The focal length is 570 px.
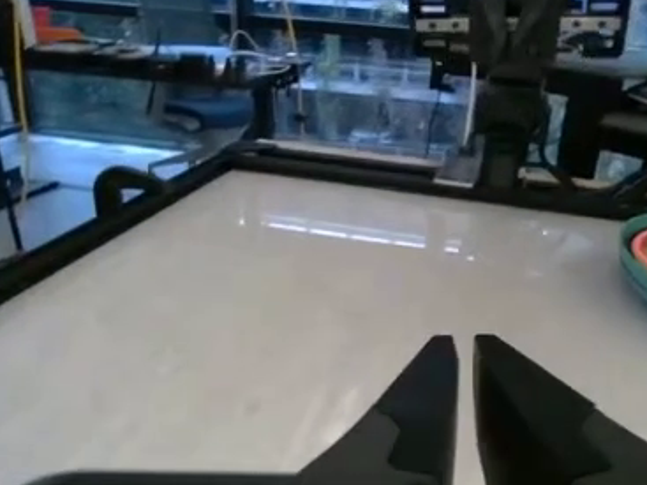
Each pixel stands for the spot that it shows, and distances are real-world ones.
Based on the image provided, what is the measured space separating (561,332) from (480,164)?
1.232ft

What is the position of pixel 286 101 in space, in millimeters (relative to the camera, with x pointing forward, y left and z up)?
(2400, 141, 577)

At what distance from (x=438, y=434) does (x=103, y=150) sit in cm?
383.9

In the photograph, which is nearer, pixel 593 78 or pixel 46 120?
pixel 593 78

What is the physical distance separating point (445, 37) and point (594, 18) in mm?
126

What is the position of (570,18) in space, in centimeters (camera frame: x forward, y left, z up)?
(44.5, -20.1, 18.3)

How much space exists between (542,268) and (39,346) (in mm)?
418

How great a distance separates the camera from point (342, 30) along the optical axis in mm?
3129

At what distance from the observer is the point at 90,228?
0.567m

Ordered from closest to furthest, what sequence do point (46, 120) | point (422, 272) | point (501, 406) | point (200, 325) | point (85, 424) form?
point (501, 406) → point (85, 424) → point (200, 325) → point (422, 272) → point (46, 120)

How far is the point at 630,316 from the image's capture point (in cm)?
44.8

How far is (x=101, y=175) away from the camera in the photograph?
66.6 centimetres

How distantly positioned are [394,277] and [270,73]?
5.628 feet

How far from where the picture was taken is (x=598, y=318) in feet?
1.461

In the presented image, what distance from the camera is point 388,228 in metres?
0.612

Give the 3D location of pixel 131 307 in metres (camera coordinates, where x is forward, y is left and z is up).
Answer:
(0.460, 0.144, -0.050)

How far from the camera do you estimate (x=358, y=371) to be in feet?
1.261

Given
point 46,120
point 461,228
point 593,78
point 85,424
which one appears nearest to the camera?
point 85,424

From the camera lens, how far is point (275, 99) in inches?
92.98

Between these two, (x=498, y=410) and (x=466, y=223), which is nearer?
(x=498, y=410)

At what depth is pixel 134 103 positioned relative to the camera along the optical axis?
3.455 metres

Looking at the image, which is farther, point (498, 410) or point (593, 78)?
point (593, 78)

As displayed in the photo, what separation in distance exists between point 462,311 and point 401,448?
0.412 m
